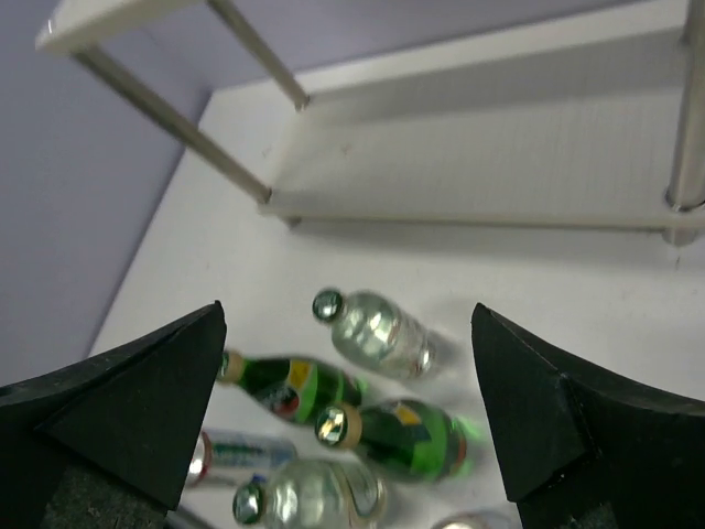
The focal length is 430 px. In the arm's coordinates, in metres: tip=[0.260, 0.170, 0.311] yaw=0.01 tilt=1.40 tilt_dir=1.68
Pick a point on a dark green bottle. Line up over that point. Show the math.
Dark green bottle: pixel (294, 388)
Going straight down, the gripper lands at: (531, 424)
Error right in the image ≈ -0.172 m
Error up in the image ≈ 0.028 m
Image right, in the arm's axes = (cos(yaw), sin(yaw)) = (cos(0.01), sin(0.01)) = (1.000, 0.010)
Image up, in the arm's axes = (-sin(yaw), cos(yaw)) = (-0.010, 1.000)
Move = error right × image right + error up × image up = -0.172 × (1.000, 0.010) + 0.028 × (-0.010, 1.000) = (-0.172, 0.026) m
New position = tip + move = (0.260, 0.170) + (-0.172, 0.026) = (0.088, 0.196) m
Length of the move = √((-0.172)² + 0.026²) = 0.174 m
Lined up to begin with (within 0.02 m)? 0.174 ≥ 0.02, so no
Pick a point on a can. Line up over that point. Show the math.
Can: pixel (228, 457)
Going straight down, the gripper lands at: (531, 424)
Error right in the image ≈ -0.251 m
Error up in the image ≈ -0.025 m
Image right, in the arm's axes = (cos(yaw), sin(yaw)) = (cos(0.01), sin(0.01)) = (1.000, 0.010)
Image up, in the arm's axes = (-sin(yaw), cos(yaw)) = (-0.010, 1.000)
Move = error right × image right + error up × image up = -0.251 × (1.000, 0.010) + (-0.025) × (-0.010, 1.000) = (-0.251, -0.028) m
New position = tip + move = (0.260, 0.170) + (-0.251, -0.028) = (0.009, 0.142) m
Length of the move = √((-0.251)² + (-0.028)²) = 0.253 m
Lined up to begin with (within 0.02 m)? 0.253 ≥ 0.02, so no
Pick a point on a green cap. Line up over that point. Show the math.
Green cap: pixel (328, 300)
Going straight down, the gripper lands at: (531, 424)
Error right in the image ≈ -0.100 m
Error up in the image ≈ 0.076 m
Image right, in the arm's axes = (cos(yaw), sin(yaw)) = (cos(0.01), sin(0.01)) = (1.000, 0.010)
Image up, in the arm's axes = (-sin(yaw), cos(yaw)) = (-0.010, 1.000)
Move = error right × image right + error up × image up = -0.100 × (1.000, 0.010) + 0.076 × (-0.010, 1.000) = (-0.101, 0.075) m
New position = tip + move = (0.260, 0.170) + (-0.101, 0.075) = (0.159, 0.245) m
Length of the move = √((-0.101)² + 0.075²) = 0.126 m
Lined up to begin with (within 0.02 m)? 0.126 ≥ 0.02, so no
